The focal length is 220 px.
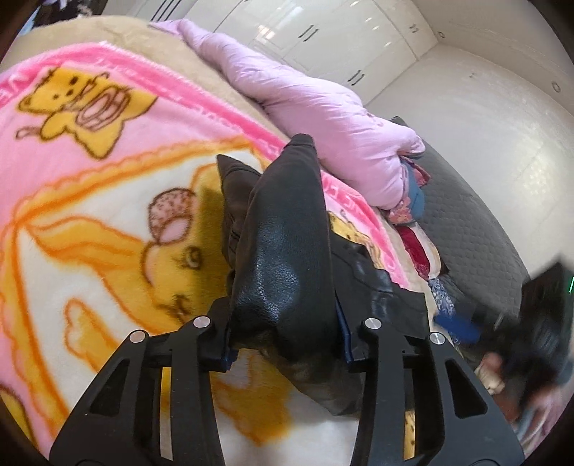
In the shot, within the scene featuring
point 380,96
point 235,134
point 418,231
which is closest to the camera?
point 235,134

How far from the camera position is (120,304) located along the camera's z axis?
117mm

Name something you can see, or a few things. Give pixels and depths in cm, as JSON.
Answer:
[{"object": "lilac quilt", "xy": [323, 108], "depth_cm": 62.6}, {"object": "black leather jacket", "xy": [287, 251], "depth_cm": 8.7}]

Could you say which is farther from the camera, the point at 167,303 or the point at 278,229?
the point at 167,303

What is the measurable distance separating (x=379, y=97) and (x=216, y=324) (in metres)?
3.055

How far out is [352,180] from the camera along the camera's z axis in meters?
0.773

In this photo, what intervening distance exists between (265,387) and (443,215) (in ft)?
4.912

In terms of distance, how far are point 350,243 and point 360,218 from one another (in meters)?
0.217

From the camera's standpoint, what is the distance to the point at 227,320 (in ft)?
0.272

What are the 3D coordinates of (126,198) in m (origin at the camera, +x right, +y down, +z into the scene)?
(-0.151, -0.027, 0.167)

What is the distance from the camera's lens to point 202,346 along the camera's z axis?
0.224 feet

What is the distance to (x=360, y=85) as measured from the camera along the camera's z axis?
2.214 m

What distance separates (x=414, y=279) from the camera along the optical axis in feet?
2.476

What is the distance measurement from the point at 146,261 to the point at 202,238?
0.067m

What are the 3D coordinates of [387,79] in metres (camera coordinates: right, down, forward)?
(1.306, -1.913, 2.146)

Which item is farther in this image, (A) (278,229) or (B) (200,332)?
(A) (278,229)

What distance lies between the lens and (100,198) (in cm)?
14.5

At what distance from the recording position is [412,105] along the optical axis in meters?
1.872
